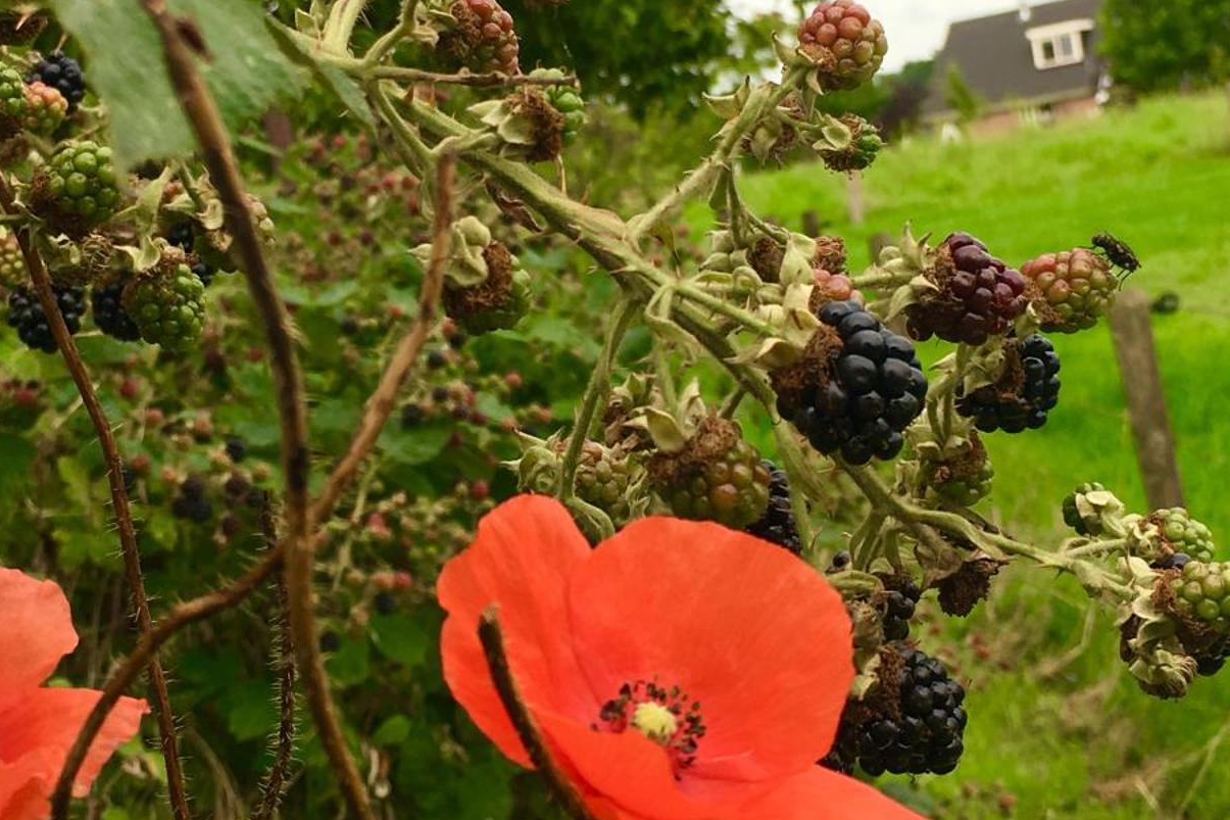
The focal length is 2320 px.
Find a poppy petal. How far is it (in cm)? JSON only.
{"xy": [718, 639], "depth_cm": 30.0}
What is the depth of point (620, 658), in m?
0.30
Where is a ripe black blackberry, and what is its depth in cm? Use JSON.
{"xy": [852, 386], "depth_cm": 32.2}
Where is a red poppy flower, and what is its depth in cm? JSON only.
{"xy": [673, 680], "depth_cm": 30.6}
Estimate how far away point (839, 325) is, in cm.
33.0
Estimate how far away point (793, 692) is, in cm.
29.9
